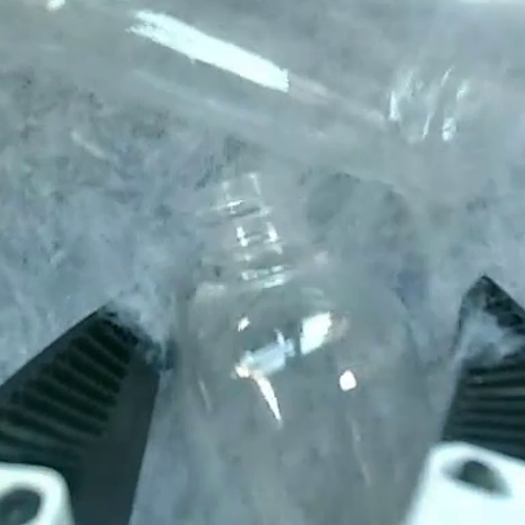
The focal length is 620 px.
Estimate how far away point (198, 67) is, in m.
0.12
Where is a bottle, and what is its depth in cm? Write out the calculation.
Location: (303, 377)
Edge pixels: (180, 350), (414, 350)
Size in the image = 414 - 180 = 234 px
Physical size ≈ 4.6 cm
Depth = focal length · physical size / size in the image = 620 · 4.6 / 234 = 12.2 cm
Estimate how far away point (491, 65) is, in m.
0.12
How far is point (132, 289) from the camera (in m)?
0.13
